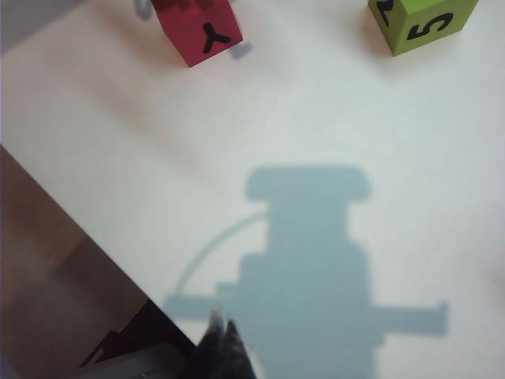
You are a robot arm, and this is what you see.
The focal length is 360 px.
Relative to the camera, the lime-green block at (411, 24) sits at a depth of 23.3 cm.
The lateral and vertical move bringing the gripper in line with the lime-green block at (411, 24) is 10.5 cm to the right and 5.0 cm up.
